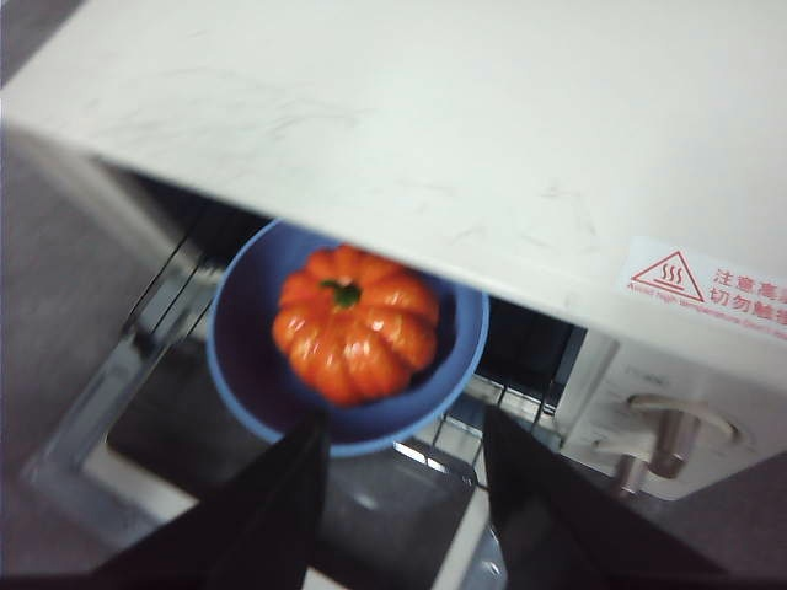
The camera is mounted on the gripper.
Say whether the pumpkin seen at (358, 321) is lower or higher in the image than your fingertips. Higher.
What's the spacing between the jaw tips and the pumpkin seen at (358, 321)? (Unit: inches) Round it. 5 in.
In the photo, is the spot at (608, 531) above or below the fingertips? Below.
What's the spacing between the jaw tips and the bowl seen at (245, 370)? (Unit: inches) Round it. 6 in.
